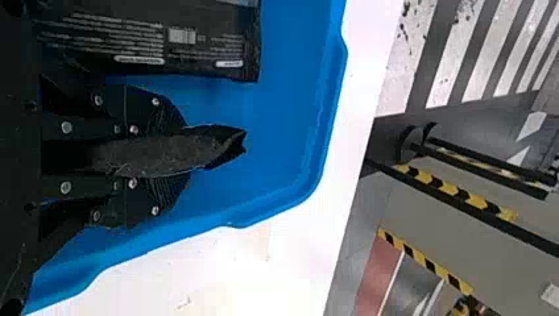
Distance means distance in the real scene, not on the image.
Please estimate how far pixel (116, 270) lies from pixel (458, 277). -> About 8.3 ft.
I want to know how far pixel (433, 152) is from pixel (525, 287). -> About 3.4 ft.
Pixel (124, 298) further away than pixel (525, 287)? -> Nope.
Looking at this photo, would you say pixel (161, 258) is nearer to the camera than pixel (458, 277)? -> Yep.
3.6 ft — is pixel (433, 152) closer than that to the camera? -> Nope.
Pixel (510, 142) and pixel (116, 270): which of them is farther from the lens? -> Pixel (510, 142).
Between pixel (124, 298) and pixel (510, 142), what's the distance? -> About 20.8 ft.
